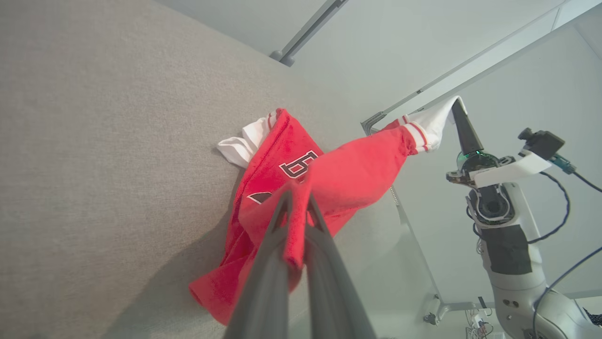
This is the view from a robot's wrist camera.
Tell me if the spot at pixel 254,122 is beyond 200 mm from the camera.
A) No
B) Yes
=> B
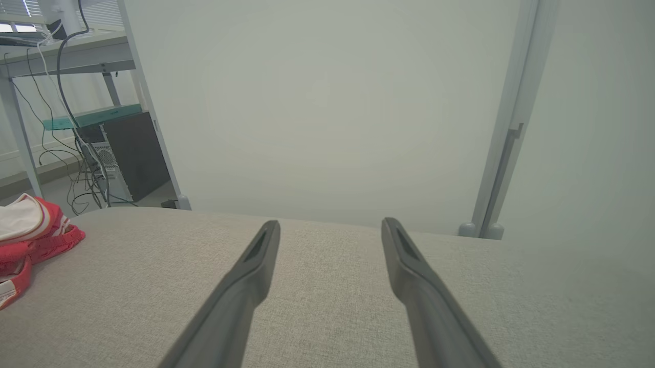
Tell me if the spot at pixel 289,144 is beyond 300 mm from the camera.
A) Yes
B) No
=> A
